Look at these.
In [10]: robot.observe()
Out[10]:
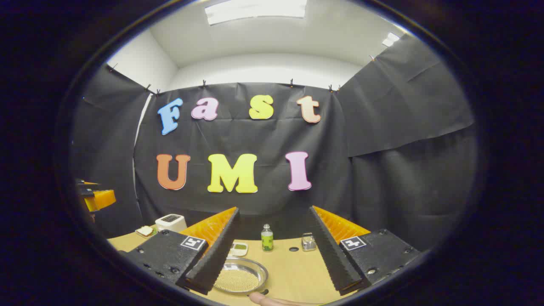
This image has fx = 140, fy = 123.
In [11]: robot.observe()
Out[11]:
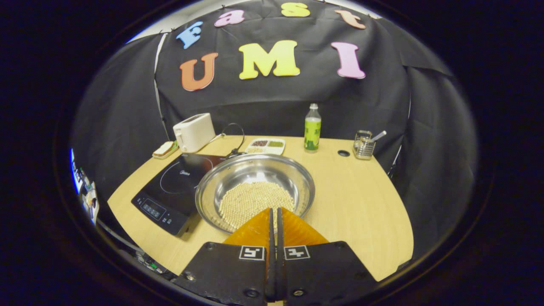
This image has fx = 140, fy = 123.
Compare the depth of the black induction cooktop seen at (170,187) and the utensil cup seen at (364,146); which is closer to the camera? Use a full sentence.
Of the black induction cooktop seen at (170,187) and the utensil cup seen at (364,146), nearest the camera position is the black induction cooktop.
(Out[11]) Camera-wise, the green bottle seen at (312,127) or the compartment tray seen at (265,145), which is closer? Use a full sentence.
Between the green bottle seen at (312,127) and the compartment tray seen at (265,145), the one closer to the camera is the green bottle.
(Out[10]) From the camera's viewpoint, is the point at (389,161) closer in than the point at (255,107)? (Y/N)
Y
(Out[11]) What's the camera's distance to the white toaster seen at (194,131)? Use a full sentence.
The camera's distance to the white toaster seen at (194,131) comes out to 557 millimetres.
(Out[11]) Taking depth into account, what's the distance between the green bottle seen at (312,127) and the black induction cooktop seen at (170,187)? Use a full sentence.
The actual distance between the green bottle seen at (312,127) and the black induction cooktop seen at (170,187) is close to 538 millimetres.
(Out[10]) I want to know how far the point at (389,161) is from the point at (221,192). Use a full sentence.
The 3D distance between the point at (389,161) and the point at (221,192) comes to 1096 millimetres.
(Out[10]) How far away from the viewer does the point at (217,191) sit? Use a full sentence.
The estimated depth of the point at (217,191) from the camera is 885 millimetres.
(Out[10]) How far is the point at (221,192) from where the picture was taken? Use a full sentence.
Looking through the camera, the point at (221,192) is about 890 millimetres away.
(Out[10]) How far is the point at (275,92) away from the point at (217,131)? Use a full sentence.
The 3D distance between the point at (275,92) and the point at (217,131) comes to 642 millimetres.
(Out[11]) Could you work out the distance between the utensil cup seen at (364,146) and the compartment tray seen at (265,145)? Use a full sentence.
As the crow flies, the utensil cup seen at (364,146) to the compartment tray seen at (265,145) is 422 millimetres.
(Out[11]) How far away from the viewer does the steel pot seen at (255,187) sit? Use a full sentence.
The camera sees the steel pot seen at (255,187) at a depth of 373 millimetres.
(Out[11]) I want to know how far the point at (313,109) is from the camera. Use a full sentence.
Looking through the camera, the point at (313,109) is about 470 millimetres away.
